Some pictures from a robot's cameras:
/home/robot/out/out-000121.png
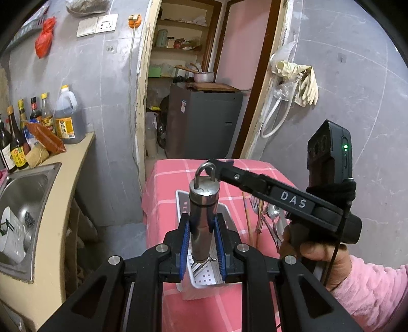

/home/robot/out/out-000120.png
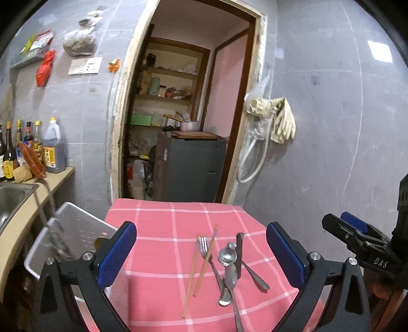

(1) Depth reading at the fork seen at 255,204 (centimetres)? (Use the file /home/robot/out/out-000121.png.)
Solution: Its depth is about 42.4 cm.
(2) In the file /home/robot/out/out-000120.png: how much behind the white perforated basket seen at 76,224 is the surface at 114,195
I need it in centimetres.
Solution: 60.1 cm, approximately.
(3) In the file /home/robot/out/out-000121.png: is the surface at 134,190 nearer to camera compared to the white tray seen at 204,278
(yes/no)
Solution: No.
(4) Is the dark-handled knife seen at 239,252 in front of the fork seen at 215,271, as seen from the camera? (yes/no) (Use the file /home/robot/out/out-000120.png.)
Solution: No.
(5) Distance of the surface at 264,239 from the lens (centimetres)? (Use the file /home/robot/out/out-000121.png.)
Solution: 33.9 cm from the camera.
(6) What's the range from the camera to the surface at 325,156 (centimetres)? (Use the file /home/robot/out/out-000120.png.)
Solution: About 53.2 cm from the camera.
